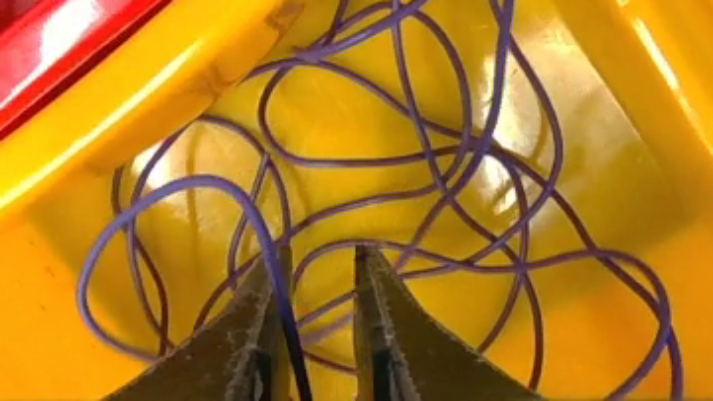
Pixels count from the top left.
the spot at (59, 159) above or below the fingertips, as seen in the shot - above
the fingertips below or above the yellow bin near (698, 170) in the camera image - below
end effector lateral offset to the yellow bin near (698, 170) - 3 inches right
